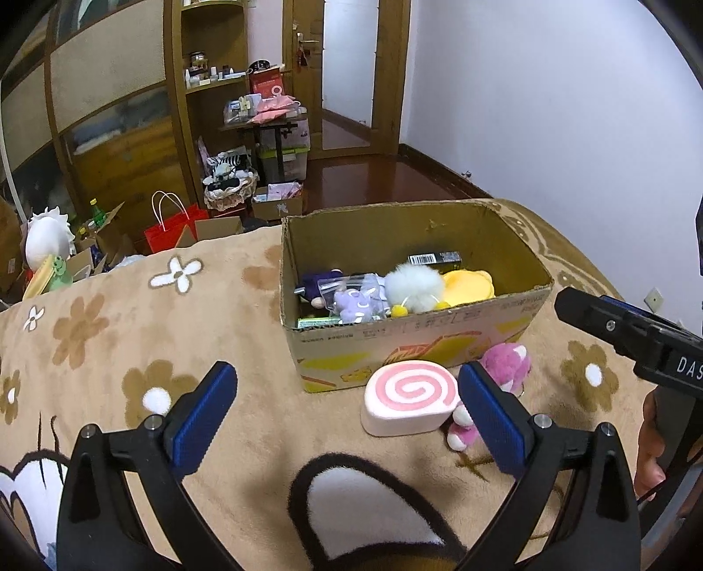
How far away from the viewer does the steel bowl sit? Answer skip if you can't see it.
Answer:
skip
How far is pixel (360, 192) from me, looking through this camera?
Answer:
Maybe 60.2 in.
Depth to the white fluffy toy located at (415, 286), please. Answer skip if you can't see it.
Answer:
The camera is 9.8 in from the white fluffy toy located at (415, 286).
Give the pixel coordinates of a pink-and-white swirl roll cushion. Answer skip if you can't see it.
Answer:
(407, 398)
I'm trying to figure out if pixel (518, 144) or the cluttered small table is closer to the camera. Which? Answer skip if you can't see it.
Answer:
That would be the cluttered small table.
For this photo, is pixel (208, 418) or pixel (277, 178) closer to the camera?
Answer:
Going with pixel (208, 418).
